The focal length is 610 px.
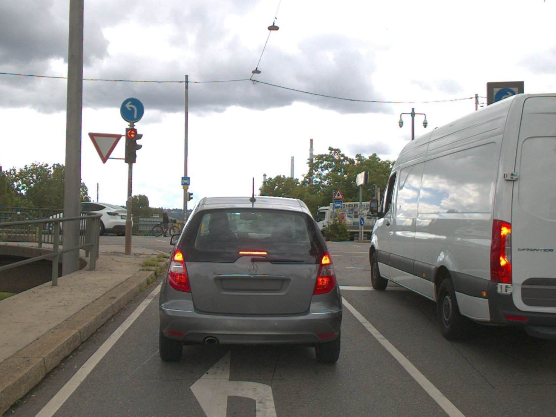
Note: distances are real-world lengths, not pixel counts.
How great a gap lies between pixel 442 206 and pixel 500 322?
215 centimetres

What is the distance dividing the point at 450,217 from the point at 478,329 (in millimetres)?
1397

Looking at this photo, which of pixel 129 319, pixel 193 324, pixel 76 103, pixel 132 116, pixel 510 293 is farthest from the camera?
pixel 132 116

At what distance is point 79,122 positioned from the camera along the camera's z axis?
1183 centimetres

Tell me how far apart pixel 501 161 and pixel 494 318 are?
4.87 feet

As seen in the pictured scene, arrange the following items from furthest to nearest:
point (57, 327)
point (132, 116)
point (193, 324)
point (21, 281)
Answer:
point (21, 281), point (132, 116), point (57, 327), point (193, 324)

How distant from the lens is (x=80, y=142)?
38.8 feet

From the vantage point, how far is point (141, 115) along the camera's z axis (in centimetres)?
1558

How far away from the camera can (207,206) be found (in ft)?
18.8

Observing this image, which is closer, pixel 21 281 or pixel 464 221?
pixel 464 221

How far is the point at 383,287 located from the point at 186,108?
37.6 metres

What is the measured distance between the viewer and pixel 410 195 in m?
9.38

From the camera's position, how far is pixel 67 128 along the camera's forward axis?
11700 mm

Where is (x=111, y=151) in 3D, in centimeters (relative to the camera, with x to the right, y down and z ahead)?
(-422, -138, 1532)

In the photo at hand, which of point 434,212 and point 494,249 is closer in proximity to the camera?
point 494,249

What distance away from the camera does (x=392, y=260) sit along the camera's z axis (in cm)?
1024

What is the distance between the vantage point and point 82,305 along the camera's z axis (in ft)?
24.9

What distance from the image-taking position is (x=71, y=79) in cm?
1179

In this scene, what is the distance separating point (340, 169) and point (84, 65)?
62354mm

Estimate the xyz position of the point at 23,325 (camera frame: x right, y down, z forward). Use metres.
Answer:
(-2.68, 1.18, 6.34)

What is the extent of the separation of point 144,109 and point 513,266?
11379 millimetres

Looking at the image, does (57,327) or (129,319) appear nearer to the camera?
(57,327)

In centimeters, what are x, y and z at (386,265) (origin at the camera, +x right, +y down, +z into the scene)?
(191, 95, 1081)
